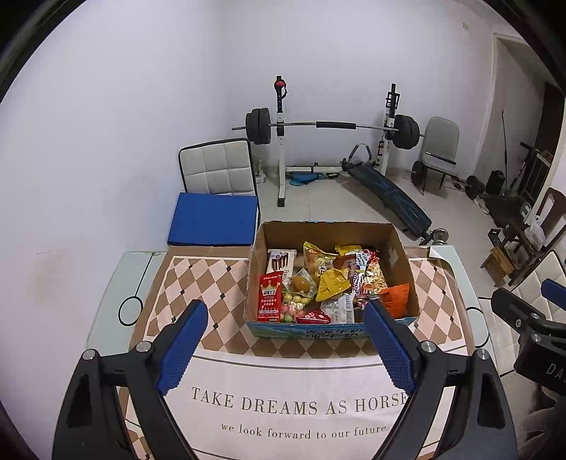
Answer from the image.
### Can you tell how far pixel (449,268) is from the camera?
50.7 centimeters.

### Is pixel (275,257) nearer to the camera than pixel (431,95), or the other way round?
Pixel (275,257).

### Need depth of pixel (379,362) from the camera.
36.6 centimeters.

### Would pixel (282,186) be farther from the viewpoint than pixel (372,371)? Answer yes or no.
Yes.

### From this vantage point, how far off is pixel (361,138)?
182.9 centimeters.

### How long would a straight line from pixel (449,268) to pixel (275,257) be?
51.1 centimeters.

